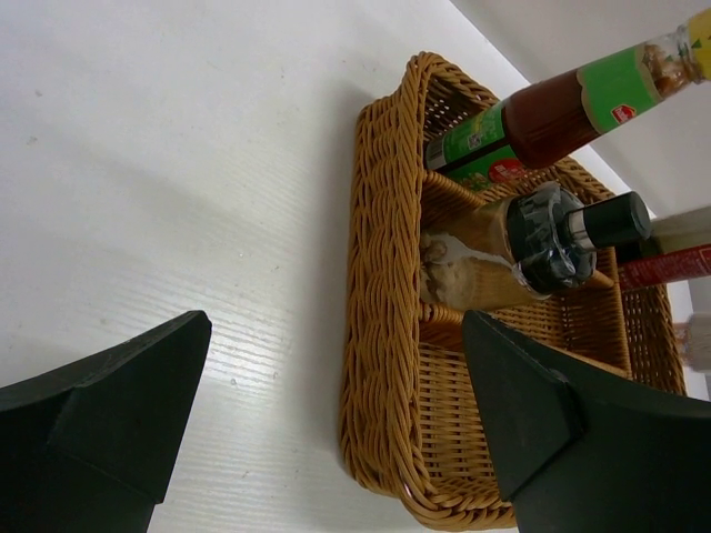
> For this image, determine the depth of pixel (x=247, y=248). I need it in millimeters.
approximately 245 mm
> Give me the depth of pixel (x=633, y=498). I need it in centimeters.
approximately 6.3 cm
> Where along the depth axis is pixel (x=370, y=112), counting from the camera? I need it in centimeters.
approximately 31.1 cm
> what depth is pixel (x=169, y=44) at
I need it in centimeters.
approximately 24.6 cm
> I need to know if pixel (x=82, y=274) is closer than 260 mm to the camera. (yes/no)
yes
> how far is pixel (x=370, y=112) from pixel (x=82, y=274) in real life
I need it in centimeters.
approximately 21.4 cm
